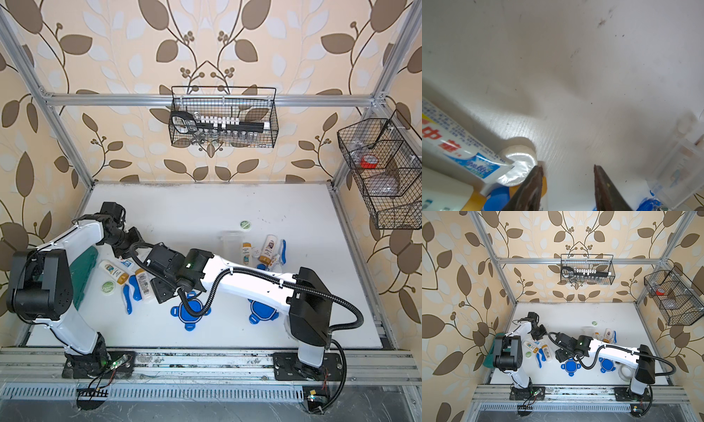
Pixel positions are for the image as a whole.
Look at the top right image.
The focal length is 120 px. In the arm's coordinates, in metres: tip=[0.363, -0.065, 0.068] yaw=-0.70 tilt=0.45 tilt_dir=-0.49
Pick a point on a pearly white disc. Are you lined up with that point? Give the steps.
Pearly white disc: pixel (518, 164)
Going straight down, the gripper lands at: (548, 135)
Error right in the image ~ -0.037 m
Error up in the image ~ -0.020 m
Image right, in the arm's axes = (cos(yaw), sin(yaw)) = (cos(-0.70), sin(-0.70)) = (0.765, -0.644)
Image up, in the arm's axes = (-sin(yaw), cos(yaw)) = (0.644, 0.765)
Move = error right * image right + error up * image up = -0.037 * (0.765, -0.644) + (-0.020) * (0.644, 0.765) = (-0.041, 0.009) m
Target = tip + move = (0.363, -0.065) + (-0.041, 0.009) = (0.322, -0.056) m
Distance to move = sqrt((-0.041)**2 + 0.009**2) = 0.042 m
Lined up (within 0.02 m)? 0.042 >= 0.02, so no
